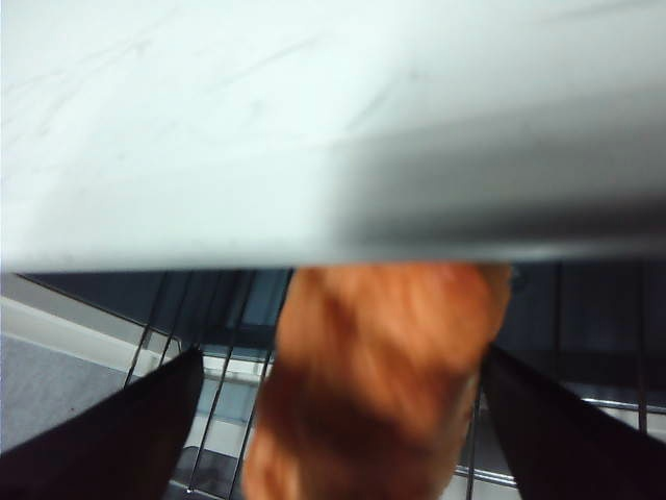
Question: Estimate how far from the lens point x=67, y=234 is. Use millimetres. No need to be exact. Leave out the unit.
Answer: 79

Question: Depth check: which is nearer the camera, the bread located at x=380, y=376 or point x=289, y=77?
Answer: point x=289, y=77

Question: nearer the camera? point x=154, y=178 or point x=363, y=288
Answer: point x=154, y=178

Question: In terms of distance to the camera, which is greater: point x=72, y=141 or point x=91, y=36?
Answer: point x=91, y=36

